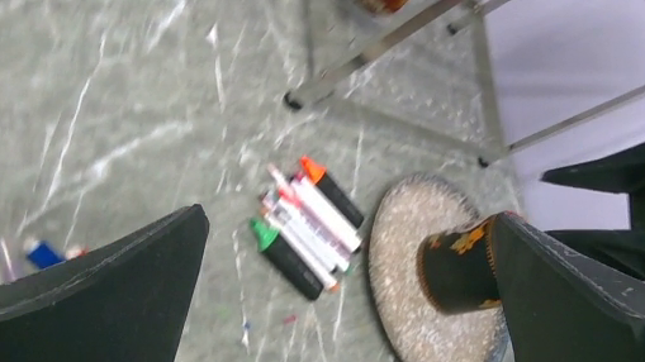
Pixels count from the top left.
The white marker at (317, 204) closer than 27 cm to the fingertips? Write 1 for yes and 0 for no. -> 0
